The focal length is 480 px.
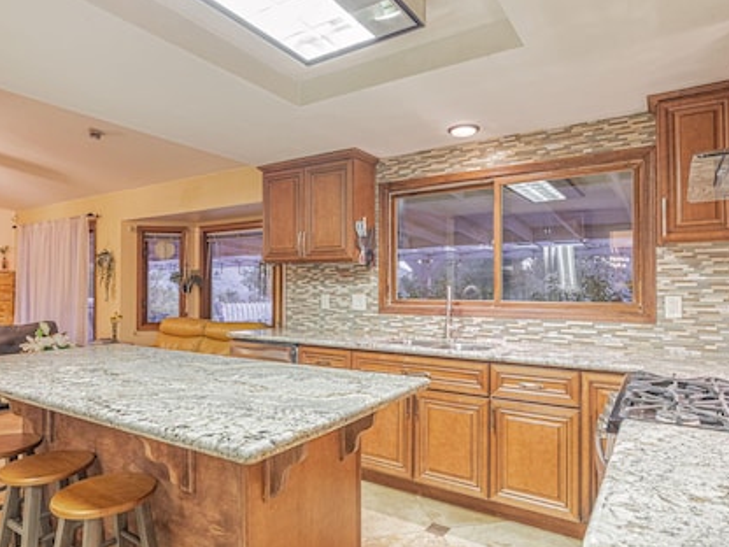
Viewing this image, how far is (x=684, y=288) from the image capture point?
8.17 ft

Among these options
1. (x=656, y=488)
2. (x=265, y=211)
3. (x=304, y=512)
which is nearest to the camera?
(x=656, y=488)

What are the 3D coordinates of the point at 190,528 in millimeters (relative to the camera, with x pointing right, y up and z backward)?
(-551, -809, -1526)

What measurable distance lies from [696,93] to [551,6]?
43.4 inches

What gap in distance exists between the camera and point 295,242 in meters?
3.61

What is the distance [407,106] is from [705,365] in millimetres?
1909

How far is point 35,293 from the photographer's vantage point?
650 centimetres

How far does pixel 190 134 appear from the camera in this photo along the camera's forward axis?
3.12m

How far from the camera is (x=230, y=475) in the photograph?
4.65 feet

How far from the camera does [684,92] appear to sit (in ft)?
7.60

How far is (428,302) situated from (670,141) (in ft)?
5.66

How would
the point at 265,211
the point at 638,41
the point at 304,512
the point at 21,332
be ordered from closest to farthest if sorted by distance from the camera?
1. the point at 304,512
2. the point at 638,41
3. the point at 265,211
4. the point at 21,332

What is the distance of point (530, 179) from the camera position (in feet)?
9.94

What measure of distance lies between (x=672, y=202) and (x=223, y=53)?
7.32 ft

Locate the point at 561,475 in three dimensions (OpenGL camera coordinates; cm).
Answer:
(95, -97, -228)

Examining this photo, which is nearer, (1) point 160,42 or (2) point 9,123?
(1) point 160,42

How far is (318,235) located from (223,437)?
8.07 feet

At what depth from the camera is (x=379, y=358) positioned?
113 inches

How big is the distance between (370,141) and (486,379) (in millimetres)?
1695

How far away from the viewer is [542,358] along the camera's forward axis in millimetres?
2347

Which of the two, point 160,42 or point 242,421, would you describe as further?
point 160,42

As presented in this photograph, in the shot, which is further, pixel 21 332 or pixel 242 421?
pixel 21 332

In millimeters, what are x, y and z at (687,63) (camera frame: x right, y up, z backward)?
(1403, 905, -2080)
